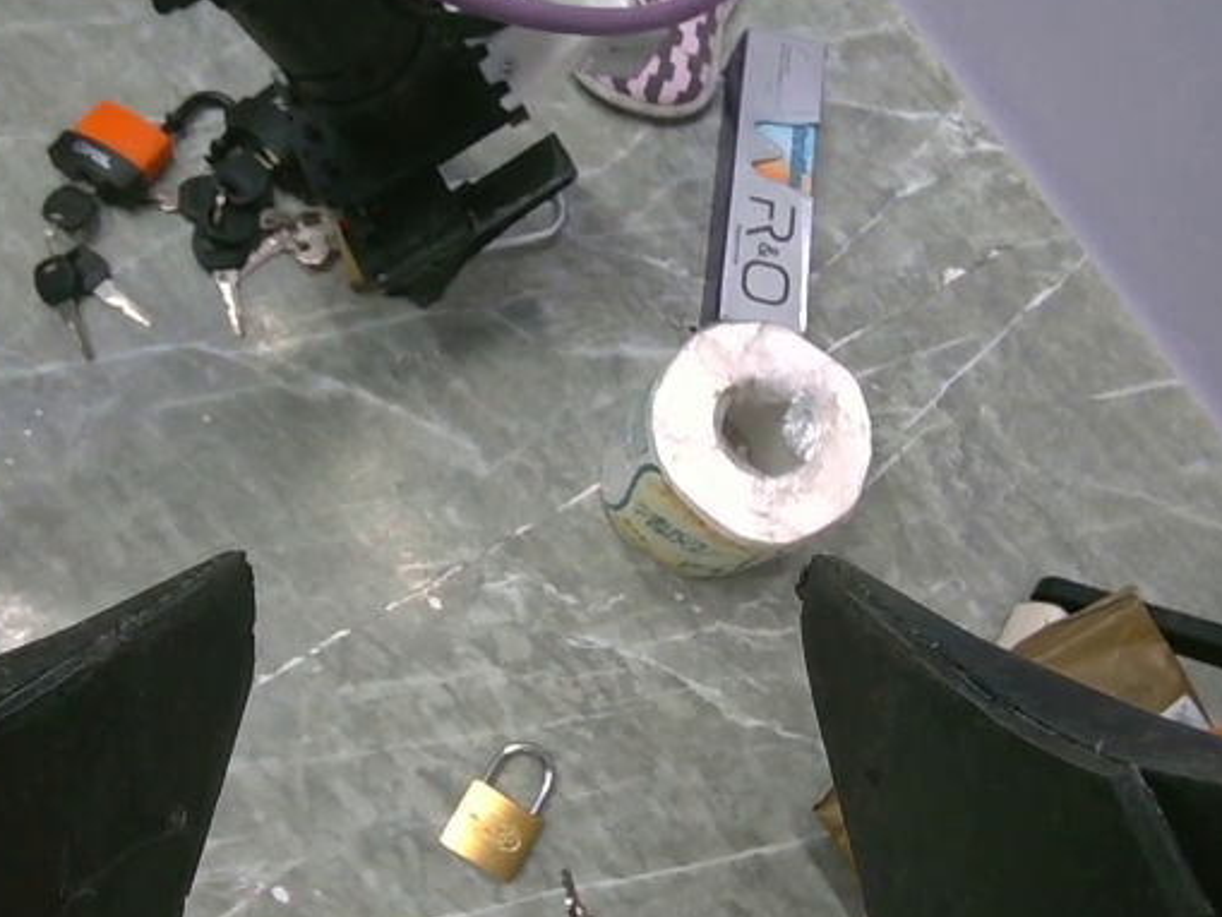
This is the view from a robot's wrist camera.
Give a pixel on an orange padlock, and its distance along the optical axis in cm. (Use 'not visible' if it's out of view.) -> (x=114, y=142), 46.6 cm
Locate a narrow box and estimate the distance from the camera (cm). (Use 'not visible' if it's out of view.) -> (x=771, y=178), 50.5 cm
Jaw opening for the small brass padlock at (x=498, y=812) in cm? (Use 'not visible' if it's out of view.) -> around 3.7 cm
